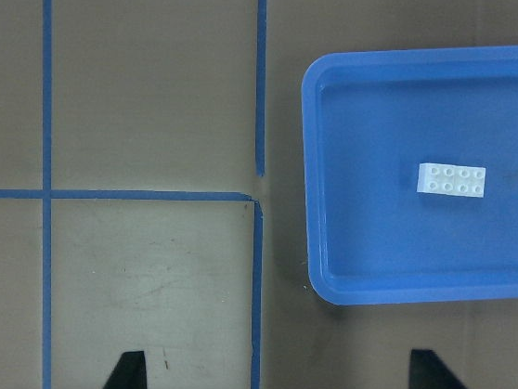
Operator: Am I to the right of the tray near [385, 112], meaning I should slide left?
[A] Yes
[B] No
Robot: [B] No
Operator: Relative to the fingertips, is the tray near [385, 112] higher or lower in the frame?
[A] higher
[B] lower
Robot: [A] higher
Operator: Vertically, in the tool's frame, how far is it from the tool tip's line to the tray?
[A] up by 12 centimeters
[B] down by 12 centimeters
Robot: [A] up by 12 centimeters
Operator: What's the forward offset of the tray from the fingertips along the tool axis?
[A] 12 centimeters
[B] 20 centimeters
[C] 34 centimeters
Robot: [C] 34 centimeters
